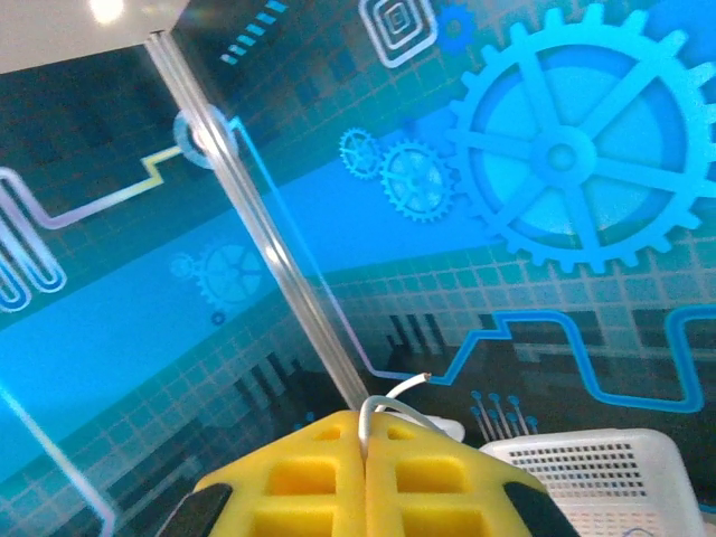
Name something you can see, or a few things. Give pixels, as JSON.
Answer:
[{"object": "whitish cable", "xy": [394, 392]}]

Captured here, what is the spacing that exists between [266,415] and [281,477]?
0.884 metres

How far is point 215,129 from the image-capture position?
2.803 ft

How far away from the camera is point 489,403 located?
75.7cm

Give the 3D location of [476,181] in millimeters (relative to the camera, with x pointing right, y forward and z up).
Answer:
(149, 561, 117)

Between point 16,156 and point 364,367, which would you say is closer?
point 16,156

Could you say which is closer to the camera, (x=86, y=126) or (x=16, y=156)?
(x=16, y=156)

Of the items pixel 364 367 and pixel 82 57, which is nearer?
pixel 82 57

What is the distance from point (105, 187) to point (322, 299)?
45.7 cm

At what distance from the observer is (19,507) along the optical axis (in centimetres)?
63.9

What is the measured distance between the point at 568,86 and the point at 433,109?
0.163 metres

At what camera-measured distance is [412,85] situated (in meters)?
0.550

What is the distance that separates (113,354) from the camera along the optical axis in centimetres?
73.3

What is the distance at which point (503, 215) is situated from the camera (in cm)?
55.9

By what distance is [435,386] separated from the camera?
838 millimetres

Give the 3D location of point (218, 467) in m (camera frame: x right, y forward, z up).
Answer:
(-0.267, 0.825, -0.368)

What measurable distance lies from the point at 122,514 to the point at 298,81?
29.86 inches

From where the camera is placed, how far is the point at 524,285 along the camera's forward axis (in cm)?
59.2
